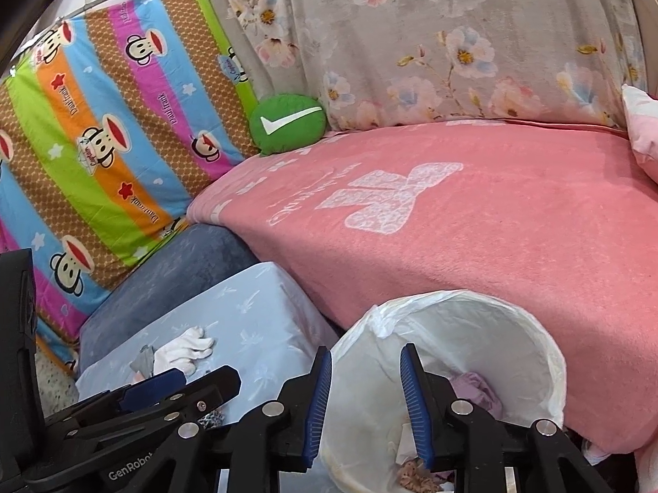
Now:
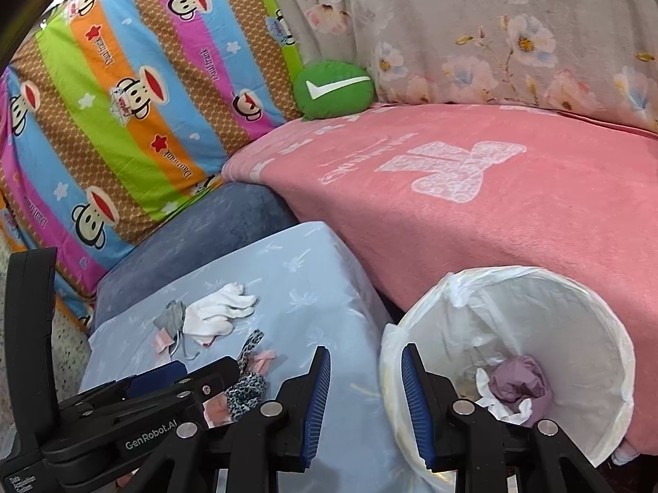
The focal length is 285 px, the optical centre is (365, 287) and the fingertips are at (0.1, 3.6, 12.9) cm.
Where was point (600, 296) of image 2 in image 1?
[527, 311]
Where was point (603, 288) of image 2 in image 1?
[530, 303]
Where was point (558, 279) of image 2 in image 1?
[482, 299]
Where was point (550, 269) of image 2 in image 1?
[474, 290]
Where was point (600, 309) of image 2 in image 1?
[528, 324]
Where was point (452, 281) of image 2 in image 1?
[375, 313]
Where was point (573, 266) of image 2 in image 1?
[496, 284]
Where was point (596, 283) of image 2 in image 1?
[522, 298]
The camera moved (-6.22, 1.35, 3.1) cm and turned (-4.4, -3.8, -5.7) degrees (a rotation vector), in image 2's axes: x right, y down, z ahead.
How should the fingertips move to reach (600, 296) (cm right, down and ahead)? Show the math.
Same point in image 1: (527, 311)
Lens distortion: too large to triangulate
Estimated depth ≈ 22.5 cm
Right of the camera ≈ 24.8 cm
Down from the camera ≈ 1.0 cm
From the fingertips = (right, down, depth) - fingertips = (24.8, 1.0, 22.5) - (0.1, 3.6, 12.9) = (24.7, -2.6, 9.6) cm
Between the fingers? no
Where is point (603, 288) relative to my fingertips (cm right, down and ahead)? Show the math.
Same point in image 1: (530, 303)
Lens distortion: too large to triangulate
Estimated depth ≈ 22.2 cm
Right of the camera ≈ 25.2 cm
Down from the camera ≈ 0.1 cm
From the fingertips = (right, down, depth) - fingertips = (25.2, 0.1, 22.2) - (0.1, 3.6, 12.9) = (25.1, -3.5, 9.3) cm
Between the fingers? no
